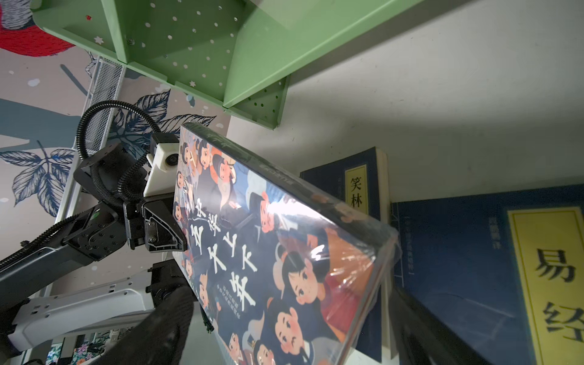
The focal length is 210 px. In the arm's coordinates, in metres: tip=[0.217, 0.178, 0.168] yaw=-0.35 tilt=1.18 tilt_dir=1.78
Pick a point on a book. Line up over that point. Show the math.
Book: at (491, 262)
Where the gripper would land: (316, 294)
Error right in the image ~ 0.050 m
Error up in the image ~ 0.016 m
Image right, in the arm's axes = (cos(yaw), sin(yaw)) = (cos(-0.35), sin(-0.35)) = (0.939, -0.343)
Image up, in the arm's axes = (-sin(yaw), cos(yaw)) = (0.343, 0.939)
Move = error right * image right + error up * image up = 0.050 * (0.939, -0.343) + 0.016 * (0.343, 0.939) = (0.052, -0.002) m
Goal = tip + move = (0.217, 0.178) + (0.052, -0.002) = (0.269, 0.176) m
Distance to move = sqrt(0.052**2 + (-0.002)**2) = 0.052 m
Already lined up (within 0.02 m)? 0.052 >= 0.02, so no
